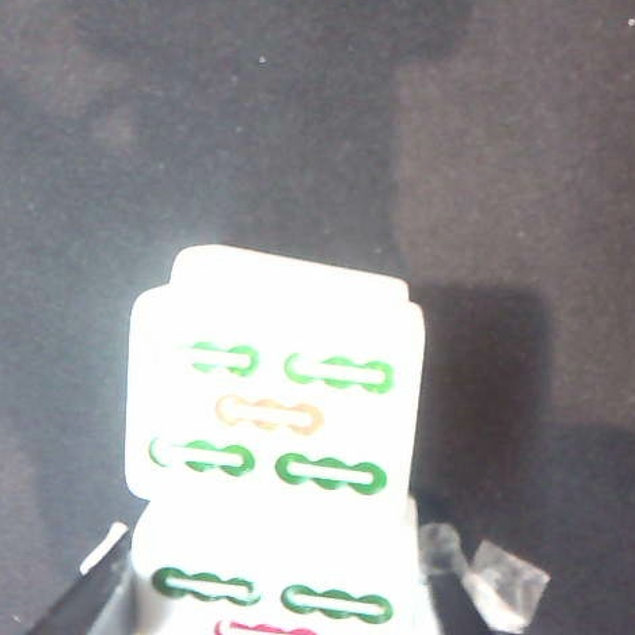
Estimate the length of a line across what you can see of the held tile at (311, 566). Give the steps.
Physical size ≈ 4.4 cm
Opposite edges: (132, 566), (417, 566)
Size in pixels = 417 − 132 = 285 px
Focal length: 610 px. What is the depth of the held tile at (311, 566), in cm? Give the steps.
Depth = focal length × physical size / size in pixels = 610 × 4.4 / 285 = 9.4 cm
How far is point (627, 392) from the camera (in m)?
0.127
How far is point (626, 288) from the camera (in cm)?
12.3
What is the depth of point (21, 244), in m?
0.138
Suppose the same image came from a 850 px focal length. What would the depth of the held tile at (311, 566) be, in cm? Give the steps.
Depth = focal length × physical size / size in pixels = 850 × 4.4 / 285 = 13.1 cm
